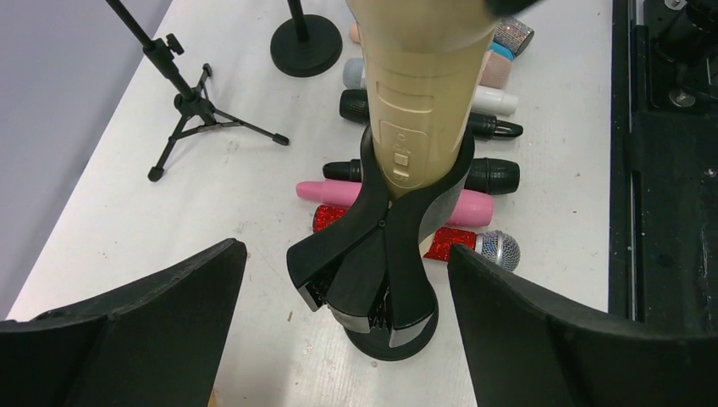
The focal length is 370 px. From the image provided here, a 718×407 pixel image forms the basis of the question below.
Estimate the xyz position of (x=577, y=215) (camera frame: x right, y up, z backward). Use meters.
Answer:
(0.266, -0.009, -0.438)

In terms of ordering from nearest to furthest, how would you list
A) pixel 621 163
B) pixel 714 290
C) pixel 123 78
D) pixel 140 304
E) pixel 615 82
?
pixel 140 304
pixel 714 290
pixel 621 163
pixel 615 82
pixel 123 78

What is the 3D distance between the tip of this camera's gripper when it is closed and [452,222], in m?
0.290

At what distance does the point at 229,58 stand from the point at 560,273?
0.551 m

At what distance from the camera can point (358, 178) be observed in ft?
1.487

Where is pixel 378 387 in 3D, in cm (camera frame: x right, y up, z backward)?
(2.3, -19.4, -39.4)

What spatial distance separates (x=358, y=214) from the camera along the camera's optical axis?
0.183 metres

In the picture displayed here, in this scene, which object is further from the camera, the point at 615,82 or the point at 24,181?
the point at 615,82

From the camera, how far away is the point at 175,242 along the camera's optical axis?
18.53 inches

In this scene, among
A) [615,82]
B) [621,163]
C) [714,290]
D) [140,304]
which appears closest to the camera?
[140,304]

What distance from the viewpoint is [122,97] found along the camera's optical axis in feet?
1.834

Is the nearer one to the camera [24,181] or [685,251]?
[685,251]

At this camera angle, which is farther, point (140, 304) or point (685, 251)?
point (685, 251)

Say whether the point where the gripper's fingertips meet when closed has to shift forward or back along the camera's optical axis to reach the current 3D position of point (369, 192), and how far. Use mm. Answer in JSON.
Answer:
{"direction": "forward", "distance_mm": 37}

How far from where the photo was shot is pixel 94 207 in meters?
0.498

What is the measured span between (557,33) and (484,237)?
0.353 metres

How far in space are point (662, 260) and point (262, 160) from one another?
500 mm

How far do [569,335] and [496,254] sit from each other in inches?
13.36

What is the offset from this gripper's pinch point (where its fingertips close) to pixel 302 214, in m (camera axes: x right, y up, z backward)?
(-0.064, 0.009, -0.320)

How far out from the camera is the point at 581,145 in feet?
1.534

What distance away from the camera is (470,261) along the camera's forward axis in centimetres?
11.9

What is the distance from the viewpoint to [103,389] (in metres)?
0.068

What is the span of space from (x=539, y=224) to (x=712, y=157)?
230 mm

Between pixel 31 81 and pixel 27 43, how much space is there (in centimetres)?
4.3

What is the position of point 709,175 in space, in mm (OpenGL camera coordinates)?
(423, 39, -436)

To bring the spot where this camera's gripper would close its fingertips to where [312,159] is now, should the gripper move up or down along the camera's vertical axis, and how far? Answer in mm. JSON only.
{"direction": "up", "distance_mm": 82}

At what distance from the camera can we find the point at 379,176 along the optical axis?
0.188 meters
